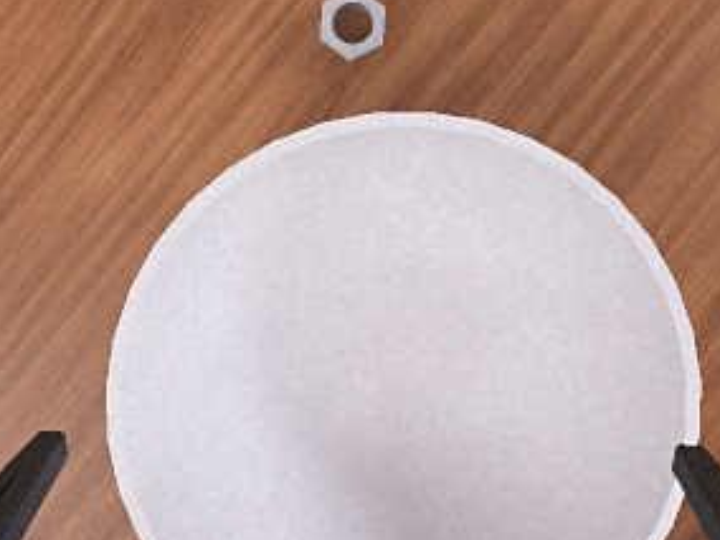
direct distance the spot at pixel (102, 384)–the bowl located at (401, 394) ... 3 inches
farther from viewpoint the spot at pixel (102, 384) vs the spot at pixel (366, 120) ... The spot at pixel (102, 384)
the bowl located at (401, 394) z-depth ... 8 inches
